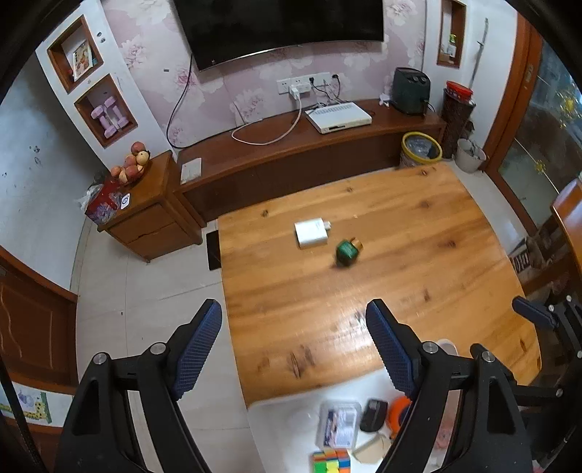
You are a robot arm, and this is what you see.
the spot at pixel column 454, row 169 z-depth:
130.8 cm
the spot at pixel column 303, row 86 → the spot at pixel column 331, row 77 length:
19.3 cm
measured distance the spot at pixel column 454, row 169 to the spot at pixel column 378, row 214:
144.3 cm
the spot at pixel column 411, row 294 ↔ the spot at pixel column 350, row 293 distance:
11.8 cm
